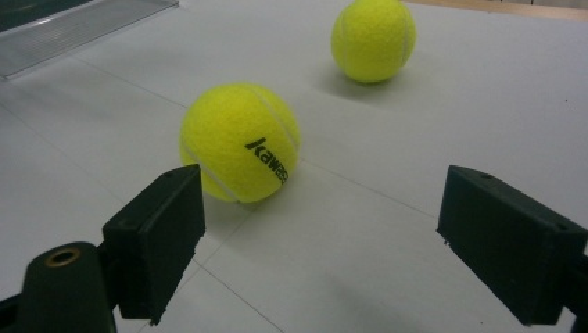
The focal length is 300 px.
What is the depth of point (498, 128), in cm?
21.0
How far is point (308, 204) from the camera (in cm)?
18.0
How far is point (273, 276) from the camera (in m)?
0.151
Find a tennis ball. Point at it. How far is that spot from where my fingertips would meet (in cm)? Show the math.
Where the fingertips would meet: pixel (317, 183), depth: about 11.2 cm
Tennis ball: pixel (239, 133), depth: about 14.2 cm
Ahead = object depth - fingertip depth = 14.2 - 11.2 = 3.0 cm
Right of the fingertips: about -3.4 cm
Down from the fingertips: about -2.2 cm
Distance = sqrt(ahead^2 + right^2 + down^2) = sqrt(3.0^2 + (-3.4)^2 + (-2.2)^2) = 5.0 cm
